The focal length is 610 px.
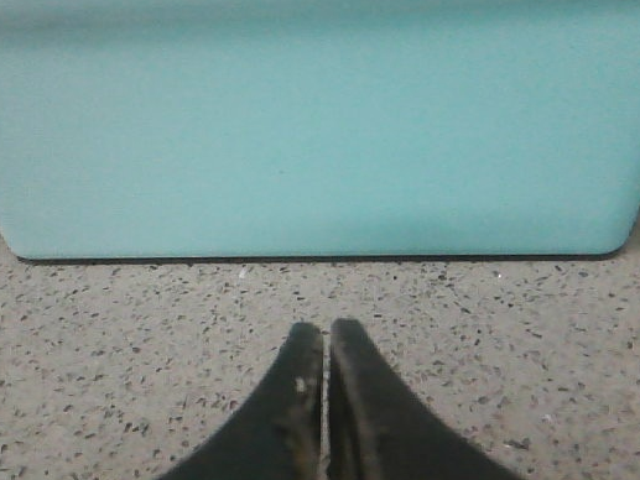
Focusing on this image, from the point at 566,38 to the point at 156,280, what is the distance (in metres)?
0.152

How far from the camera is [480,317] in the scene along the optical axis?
0.195 metres

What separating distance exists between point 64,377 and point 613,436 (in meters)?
0.155

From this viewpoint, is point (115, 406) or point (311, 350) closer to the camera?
point (311, 350)

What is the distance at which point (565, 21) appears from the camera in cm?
15.6

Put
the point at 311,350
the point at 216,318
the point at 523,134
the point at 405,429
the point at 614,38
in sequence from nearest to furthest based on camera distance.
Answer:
the point at 405,429 < the point at 311,350 < the point at 614,38 < the point at 523,134 < the point at 216,318

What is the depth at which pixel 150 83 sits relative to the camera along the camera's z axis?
0.176m

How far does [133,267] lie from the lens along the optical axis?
0.741 feet

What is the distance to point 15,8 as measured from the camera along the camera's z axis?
165 mm

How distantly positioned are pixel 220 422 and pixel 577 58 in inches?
5.42

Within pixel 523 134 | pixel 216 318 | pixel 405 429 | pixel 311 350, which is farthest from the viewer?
pixel 216 318

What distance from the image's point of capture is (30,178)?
0.203m

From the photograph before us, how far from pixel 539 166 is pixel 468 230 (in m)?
0.032

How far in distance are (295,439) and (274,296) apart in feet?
0.452

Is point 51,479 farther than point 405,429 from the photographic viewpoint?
Yes

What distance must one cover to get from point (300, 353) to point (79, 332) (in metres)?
0.129

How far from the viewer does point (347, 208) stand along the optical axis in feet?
0.661

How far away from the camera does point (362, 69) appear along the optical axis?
0.168 meters

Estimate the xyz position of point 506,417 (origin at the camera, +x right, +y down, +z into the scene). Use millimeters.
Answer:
(50, 48, 166)

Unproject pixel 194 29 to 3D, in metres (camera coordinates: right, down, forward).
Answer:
(-0.034, -0.057, 0.164)

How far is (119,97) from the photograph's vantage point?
180mm

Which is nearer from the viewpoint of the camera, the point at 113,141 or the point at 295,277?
the point at 113,141

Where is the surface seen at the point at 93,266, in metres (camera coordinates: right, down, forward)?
(-0.084, 0.010, 0.228)
